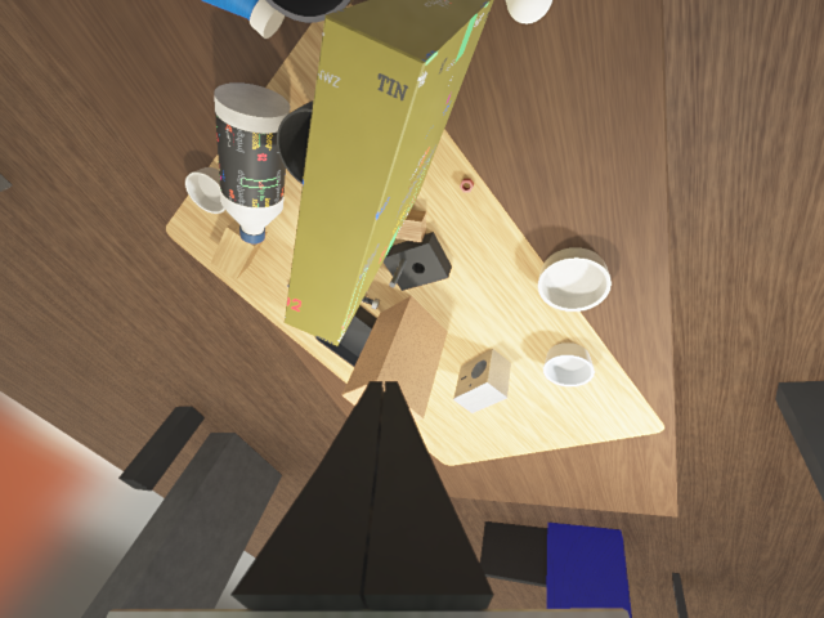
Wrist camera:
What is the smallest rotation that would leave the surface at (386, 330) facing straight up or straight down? 90 deg
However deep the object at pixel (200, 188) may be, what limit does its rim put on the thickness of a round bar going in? 5cm
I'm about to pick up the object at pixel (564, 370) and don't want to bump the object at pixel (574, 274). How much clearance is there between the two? 7cm
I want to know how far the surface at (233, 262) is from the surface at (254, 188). 16cm
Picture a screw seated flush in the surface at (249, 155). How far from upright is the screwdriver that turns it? 24 deg
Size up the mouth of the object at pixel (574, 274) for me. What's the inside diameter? 7cm
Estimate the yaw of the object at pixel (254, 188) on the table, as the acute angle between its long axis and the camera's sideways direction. 73 deg
